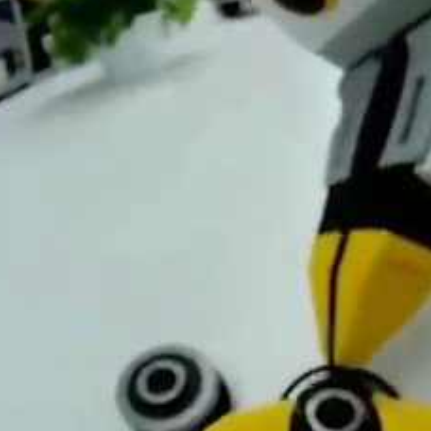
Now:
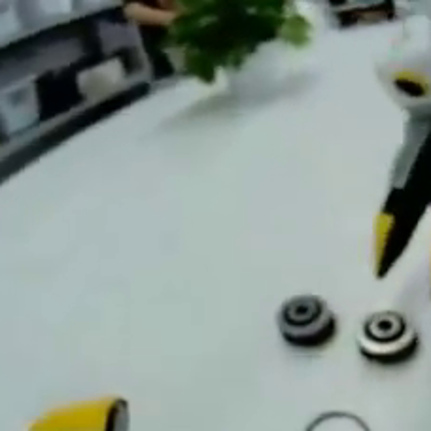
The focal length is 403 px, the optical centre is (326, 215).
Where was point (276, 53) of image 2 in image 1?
[156, 29]
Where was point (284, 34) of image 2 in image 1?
[165, 6]
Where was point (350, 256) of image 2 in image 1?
[246, 270]
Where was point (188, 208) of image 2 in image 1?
[25, 212]
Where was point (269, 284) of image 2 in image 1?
[117, 325]
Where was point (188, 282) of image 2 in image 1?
[6, 323]
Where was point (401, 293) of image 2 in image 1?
hidden
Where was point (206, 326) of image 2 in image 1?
[25, 401]
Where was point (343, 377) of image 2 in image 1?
out of view
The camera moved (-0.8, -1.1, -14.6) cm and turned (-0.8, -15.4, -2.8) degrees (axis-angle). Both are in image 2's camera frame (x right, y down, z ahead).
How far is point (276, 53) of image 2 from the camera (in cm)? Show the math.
Same point in image 1: (156, 29)
Lens distortion: too large to triangulate
Depth ≈ 88.4 cm
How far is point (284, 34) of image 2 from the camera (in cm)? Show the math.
Same point in image 1: (165, 6)
Lens distortion: too large to triangulate
Depth ≈ 83.8 cm
